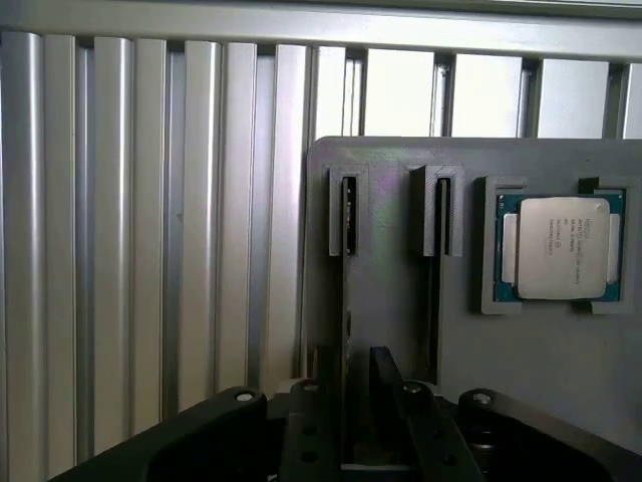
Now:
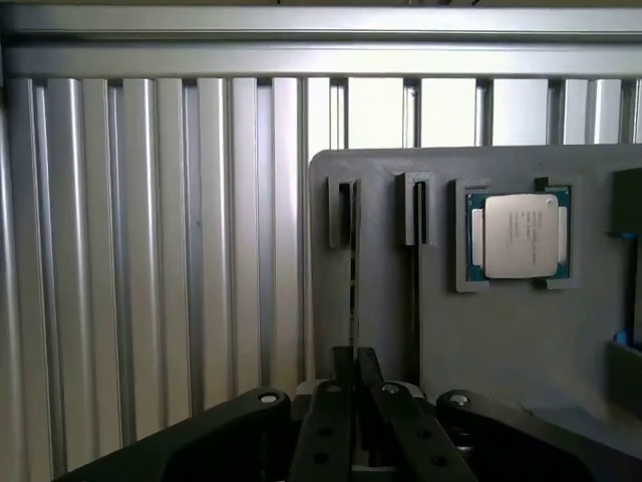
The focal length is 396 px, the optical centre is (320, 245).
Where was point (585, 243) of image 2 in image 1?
[638, 262]
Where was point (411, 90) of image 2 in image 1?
[442, 69]
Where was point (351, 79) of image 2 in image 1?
[371, 51]
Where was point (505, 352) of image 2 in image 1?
[534, 385]
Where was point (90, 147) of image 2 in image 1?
[54, 117]
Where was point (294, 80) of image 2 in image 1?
[302, 49]
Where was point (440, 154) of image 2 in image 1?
[469, 145]
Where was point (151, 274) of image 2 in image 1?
[122, 273]
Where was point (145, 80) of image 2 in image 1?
[122, 40]
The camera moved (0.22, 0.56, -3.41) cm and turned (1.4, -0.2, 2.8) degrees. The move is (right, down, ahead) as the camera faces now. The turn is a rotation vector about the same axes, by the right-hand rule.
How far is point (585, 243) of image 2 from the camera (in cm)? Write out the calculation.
In image 1: (638, 262)
Lens distortion: small
Corrected for the turn = (638, 262) rotated by (-1.4, 0.2, -2.8) degrees = (641, 256)
Parallax in x = 641 - 585 = 56 px
Pixels from centre = 641 - 320 = 321 px
Depth = (focal length * move right - pixels from centre * move ahead) / parallax = (396 * 0.22 - 321 * (-3.41)) / 56 = (87.12 - (-1094.61)) / 56 = 1181.73 / 56 = 21.1 cm
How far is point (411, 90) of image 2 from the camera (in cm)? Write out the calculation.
In image 1: (442, 69)
Lens distortion: small
Corrected for the turn = (442, 69) rotated by (-1.4, 0.2, -2.8) degrees = (434, 75)
Parallax in x = 434 - 411 = 23 px
Pixels from centre = 434 - 320 = 114 px
Depth = (focal length * move right - pixels from centre * move ahead) / parallax = (396 * 0.22 - 114 * (-3.41)) / 23 = (87.12 - (-388.74)) / 23 = 475.86 / 23 = 20.7 cm
